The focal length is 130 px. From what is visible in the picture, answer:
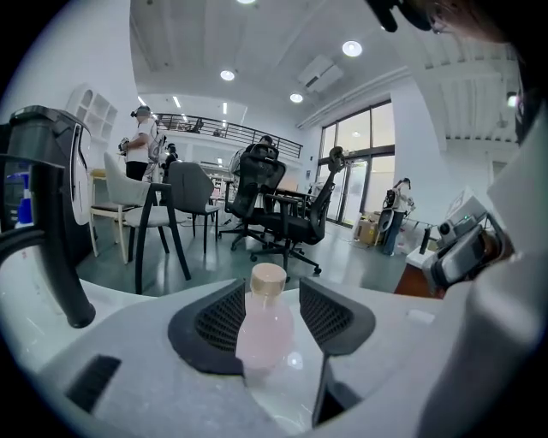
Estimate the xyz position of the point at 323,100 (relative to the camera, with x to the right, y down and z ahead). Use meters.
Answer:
(2.135, -5.100, 4.330)

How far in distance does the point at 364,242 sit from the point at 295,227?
258.3 cm

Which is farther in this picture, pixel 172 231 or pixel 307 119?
pixel 307 119

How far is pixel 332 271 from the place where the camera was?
1.229m

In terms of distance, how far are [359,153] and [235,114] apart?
589.0 centimetres

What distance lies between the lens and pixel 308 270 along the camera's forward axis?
1194mm

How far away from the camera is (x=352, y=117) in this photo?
3.983 m

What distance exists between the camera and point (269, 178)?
1.359 metres

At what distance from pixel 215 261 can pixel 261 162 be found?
105.2cm

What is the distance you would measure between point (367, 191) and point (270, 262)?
4.092 m

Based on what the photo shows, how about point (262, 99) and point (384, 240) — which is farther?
point (262, 99)

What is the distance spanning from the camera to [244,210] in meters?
1.312

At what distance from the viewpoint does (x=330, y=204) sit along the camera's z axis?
199.14 inches

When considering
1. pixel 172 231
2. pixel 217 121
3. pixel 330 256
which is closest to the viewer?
pixel 172 231

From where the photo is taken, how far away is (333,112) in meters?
4.238

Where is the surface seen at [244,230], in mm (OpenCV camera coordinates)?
(-377, 178, 1588)

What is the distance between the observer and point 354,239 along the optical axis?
2.754 meters
